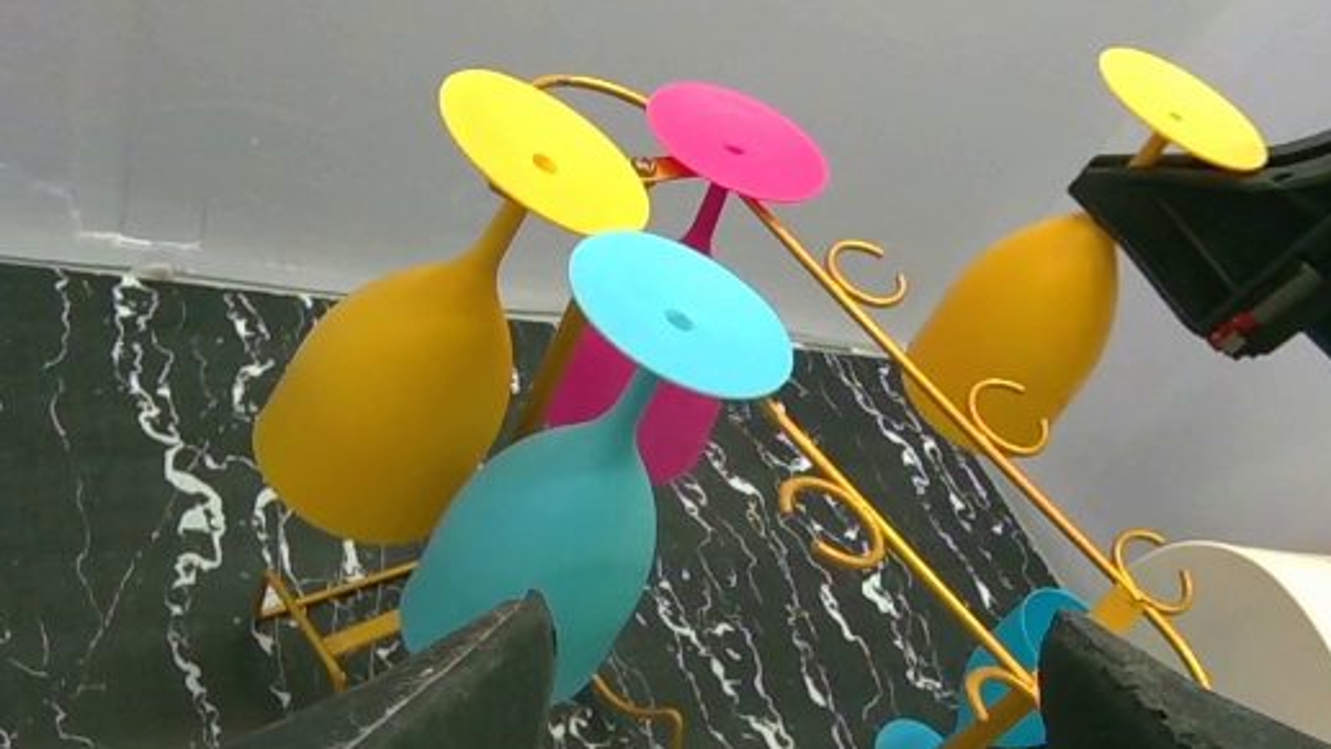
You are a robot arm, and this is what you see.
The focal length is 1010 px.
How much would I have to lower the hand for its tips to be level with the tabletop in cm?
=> 39.9 cm
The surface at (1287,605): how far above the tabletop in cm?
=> 24.0 cm
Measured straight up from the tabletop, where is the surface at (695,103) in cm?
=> 34.1 cm
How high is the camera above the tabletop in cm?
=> 50.1 cm
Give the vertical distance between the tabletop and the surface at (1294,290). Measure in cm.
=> 41.8 cm
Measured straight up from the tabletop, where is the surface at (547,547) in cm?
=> 25.0 cm
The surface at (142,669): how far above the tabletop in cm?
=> 0.0 cm
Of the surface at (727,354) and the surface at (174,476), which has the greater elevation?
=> The surface at (727,354)
